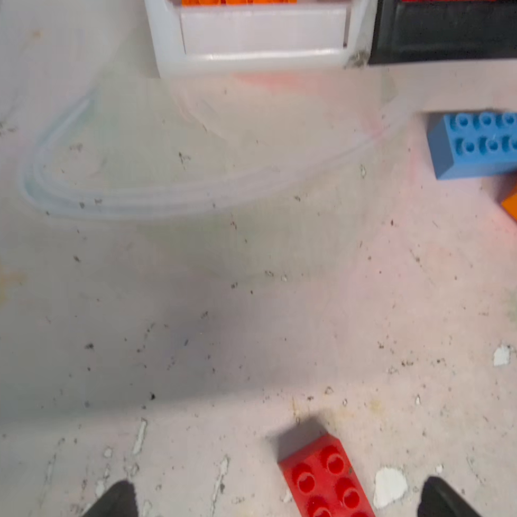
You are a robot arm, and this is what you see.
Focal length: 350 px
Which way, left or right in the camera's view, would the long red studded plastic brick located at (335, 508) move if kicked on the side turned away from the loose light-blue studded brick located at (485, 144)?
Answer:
right
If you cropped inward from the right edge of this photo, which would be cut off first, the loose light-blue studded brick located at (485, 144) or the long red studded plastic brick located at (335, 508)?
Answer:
the loose light-blue studded brick
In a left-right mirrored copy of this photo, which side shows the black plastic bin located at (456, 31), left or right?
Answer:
left
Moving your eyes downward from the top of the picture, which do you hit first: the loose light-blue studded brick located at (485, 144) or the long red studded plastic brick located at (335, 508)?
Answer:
the loose light-blue studded brick
